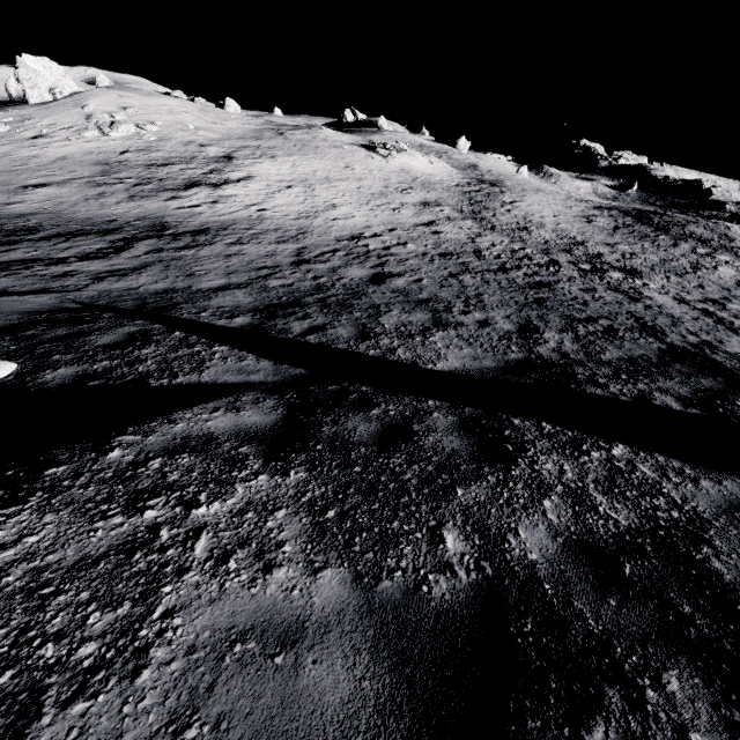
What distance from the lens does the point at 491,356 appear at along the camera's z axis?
7.14m

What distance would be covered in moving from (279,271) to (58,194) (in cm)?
1440

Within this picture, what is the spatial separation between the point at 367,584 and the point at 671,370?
790 cm

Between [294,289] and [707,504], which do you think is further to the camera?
[294,289]

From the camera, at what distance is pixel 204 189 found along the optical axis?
21.5m

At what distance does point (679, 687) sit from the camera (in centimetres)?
174

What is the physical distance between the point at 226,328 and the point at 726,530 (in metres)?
7.42

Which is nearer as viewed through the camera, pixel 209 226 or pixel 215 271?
pixel 215 271

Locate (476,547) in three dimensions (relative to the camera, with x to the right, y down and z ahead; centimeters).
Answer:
(74, 122, 254)

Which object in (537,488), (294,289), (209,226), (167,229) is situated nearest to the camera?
(537,488)

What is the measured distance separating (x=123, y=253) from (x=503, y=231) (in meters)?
20.5

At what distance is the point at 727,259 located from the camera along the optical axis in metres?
23.2

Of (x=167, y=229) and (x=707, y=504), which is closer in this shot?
(x=707, y=504)

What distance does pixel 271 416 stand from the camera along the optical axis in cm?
420

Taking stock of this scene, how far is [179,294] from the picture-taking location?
955 centimetres

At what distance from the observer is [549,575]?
238cm

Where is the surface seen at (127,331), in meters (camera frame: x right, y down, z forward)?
(-4.30, -0.69, 6.57)

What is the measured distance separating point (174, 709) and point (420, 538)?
1594 millimetres

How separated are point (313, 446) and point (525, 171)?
82536 mm

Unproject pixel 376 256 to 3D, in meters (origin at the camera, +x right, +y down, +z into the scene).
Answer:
(0.26, -4.70, 15.26)

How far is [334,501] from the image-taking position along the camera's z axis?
2.90 m

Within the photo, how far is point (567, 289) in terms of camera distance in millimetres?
13539

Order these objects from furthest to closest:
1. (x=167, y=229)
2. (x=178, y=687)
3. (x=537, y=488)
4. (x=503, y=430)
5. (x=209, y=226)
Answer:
1. (x=209, y=226)
2. (x=167, y=229)
3. (x=503, y=430)
4. (x=537, y=488)
5. (x=178, y=687)
